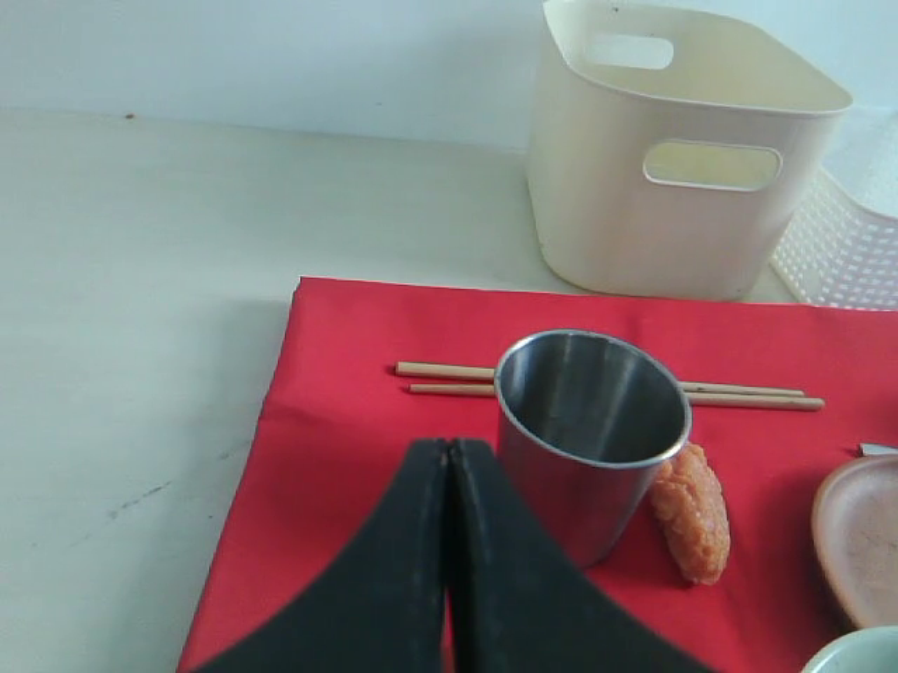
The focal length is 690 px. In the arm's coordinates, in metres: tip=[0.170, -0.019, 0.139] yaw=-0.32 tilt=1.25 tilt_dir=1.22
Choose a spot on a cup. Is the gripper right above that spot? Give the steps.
Cup: pixel (590, 422)
Where the gripper would land: below the picture
Error right in the picture: about 0.077 m
Error up in the picture: about 0.142 m
Picture right, in the arm's axes = (cos(yaw), sin(yaw)) = (cos(-0.32), sin(-0.32)) = (0.949, -0.315)
Picture up, in the arm's axes = (-sin(yaw), cos(yaw)) = (0.315, 0.949)
Move = error right * picture right + error up * picture up = 0.077 * (0.949, -0.315) + 0.142 * (0.315, 0.949) = (0.118, 0.111) m
Target = tip + move = (0.170, -0.019) + (0.118, 0.111) = (0.288, 0.092) m
Distance to move = sqrt(0.118^2 + 0.111^2) = 0.162 m
Lined up (within 0.02 m)? 0.162 >= 0.02, so no
